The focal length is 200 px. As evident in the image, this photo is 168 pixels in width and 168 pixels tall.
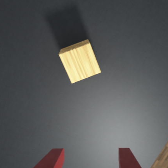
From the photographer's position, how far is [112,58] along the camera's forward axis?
36.5 centimetres

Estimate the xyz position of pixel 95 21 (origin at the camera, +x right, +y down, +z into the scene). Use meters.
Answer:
(0.020, -0.110, 0.343)

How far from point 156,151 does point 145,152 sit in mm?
27

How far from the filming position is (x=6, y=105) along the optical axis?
0.387m

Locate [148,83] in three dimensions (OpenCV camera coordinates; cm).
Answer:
(13.2, -0.1, 38.4)

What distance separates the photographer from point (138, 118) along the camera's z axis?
0.409 meters

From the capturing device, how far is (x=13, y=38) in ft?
1.143

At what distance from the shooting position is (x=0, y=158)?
0.424 m

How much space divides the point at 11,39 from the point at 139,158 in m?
0.364

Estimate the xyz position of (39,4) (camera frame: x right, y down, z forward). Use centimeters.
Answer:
(-7.1, -13.0, 33.2)

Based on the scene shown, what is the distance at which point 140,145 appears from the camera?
43.2cm

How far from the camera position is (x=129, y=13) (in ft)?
1.114

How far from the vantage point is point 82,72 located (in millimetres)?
318

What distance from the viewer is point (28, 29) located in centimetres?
34.5

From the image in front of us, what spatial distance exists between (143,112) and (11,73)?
26.8 centimetres
